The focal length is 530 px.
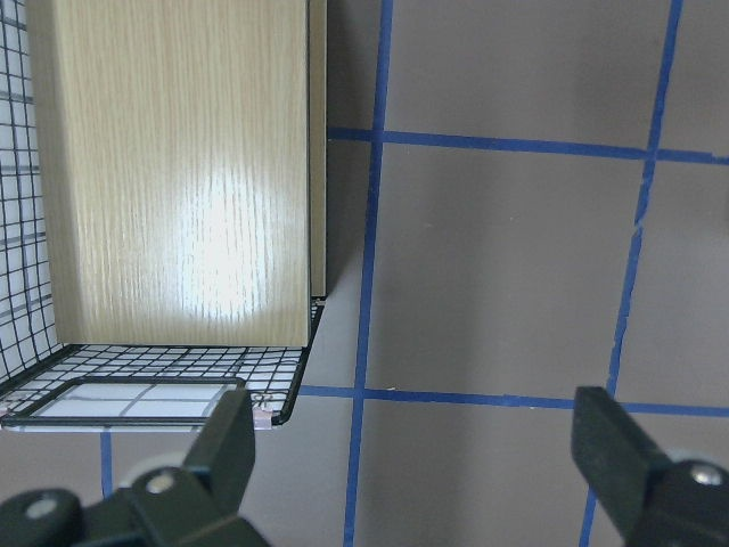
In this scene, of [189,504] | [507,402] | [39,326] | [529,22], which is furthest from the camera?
[507,402]

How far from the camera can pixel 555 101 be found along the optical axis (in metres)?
0.46

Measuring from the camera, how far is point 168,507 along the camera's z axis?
8.8cm

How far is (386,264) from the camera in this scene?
1.569 ft

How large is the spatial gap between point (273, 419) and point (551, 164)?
32.6 cm

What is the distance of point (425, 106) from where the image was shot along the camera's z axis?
1.513 feet

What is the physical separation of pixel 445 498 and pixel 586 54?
16.86 inches

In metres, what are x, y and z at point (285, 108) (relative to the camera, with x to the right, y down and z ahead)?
(-0.063, -0.123, 0.396)

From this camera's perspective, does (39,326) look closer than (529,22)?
Yes

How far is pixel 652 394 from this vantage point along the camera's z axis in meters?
0.50

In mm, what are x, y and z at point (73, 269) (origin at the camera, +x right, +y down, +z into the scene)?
(-221, -2, 393)

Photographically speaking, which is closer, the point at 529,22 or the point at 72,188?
the point at 72,188

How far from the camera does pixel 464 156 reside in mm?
468

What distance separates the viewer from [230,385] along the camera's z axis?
1.159 ft

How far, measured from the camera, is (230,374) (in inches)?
14.80

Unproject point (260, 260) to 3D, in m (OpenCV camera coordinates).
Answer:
(-0.084, -0.009, 0.406)

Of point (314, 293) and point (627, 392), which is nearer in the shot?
point (314, 293)

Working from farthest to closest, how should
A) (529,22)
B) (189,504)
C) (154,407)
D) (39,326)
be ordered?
(529,22) → (39,326) → (154,407) → (189,504)

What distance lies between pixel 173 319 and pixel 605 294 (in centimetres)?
37.6

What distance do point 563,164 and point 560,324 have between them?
145 millimetres

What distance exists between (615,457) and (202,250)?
0.34 metres

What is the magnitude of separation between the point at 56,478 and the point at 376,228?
38.9cm

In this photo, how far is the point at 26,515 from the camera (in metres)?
0.09
